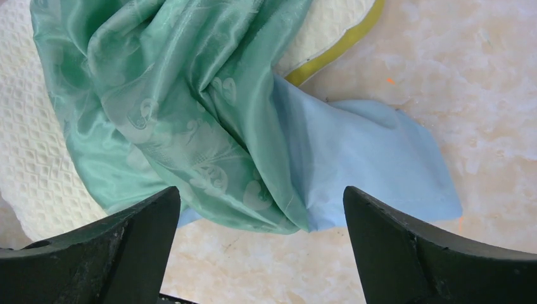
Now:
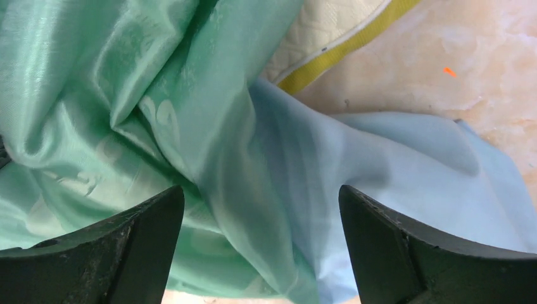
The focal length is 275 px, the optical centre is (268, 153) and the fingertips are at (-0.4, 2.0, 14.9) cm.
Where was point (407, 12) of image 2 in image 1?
[357, 43]
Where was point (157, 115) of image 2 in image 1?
[223, 85]
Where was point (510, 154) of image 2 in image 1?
[431, 133]
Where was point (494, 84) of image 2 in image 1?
[417, 89]
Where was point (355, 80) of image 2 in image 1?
[333, 85]
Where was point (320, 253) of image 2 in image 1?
[308, 188]
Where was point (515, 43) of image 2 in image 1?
[428, 65]
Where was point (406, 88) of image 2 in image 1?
[364, 91]
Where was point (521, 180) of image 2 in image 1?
[437, 149]
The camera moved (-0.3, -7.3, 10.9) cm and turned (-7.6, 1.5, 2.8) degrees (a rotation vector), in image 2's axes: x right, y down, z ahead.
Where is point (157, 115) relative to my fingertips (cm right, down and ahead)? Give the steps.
In image 1: (223, 85)
Lens distortion: small
With the camera's turn undone = (223, 85) rotated by (7.6, -1.5, -2.8) degrees = (209, 47)
Shift in y = 47 − 115 = -68 px
Pixels from centre = 47 − 153 = -106 px
Depth = (focal length × move down − pixels from centre × move ahead) / shift = (275 × (-7.3) − (-106) × 10.9) / (-68) = (-2007.5 − (-1155.4)) / (-68) = -852.1 / (-68) = 12.5 cm
Right of the camera = (x − centre x) × depth / focal length = (157 − 268) × 12.5 / 275 = -5.0 cm
Down from the camera = (y − centre y) × depth / focal length = (115 − 153) × 12.5 / 275 = -1.7 cm
Offset = (right, down, depth) − fingertips = (-5.0, -1.7, 12.5) − (-0.4, 2.0, 14.9) = (-4.6, -3.7, -2.4) cm
Between the fingers? no
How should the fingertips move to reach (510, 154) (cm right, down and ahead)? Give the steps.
In image 1: (431, 133)
Lens distortion: small
With the camera's turn undone = (431, 133) rotated by (7.6, -1.5, -2.8) degrees = (423, 88)
Shift in x = 423 − 510 = -87 px
Pixels from centre = 423 − 268 = 155 px
Depth = (focal length × move right − pixels from centre × move ahead) / shift = (275 × (-0.3) − 155 × 10.9) / (-87) = (-82.5 − 1689.5) / (-87) = -1772 / (-87) = 20.4 cm
Right of the camera ≈ 18.3 cm
Down from the camera ≈ 0.0 cm
Offset = (right, down, depth) − fingertips = (18.3, 0.0, 20.4) − (-0.4, 2.0, 14.9) = (18.7, -2.0, 5.5) cm
Between the fingers? no
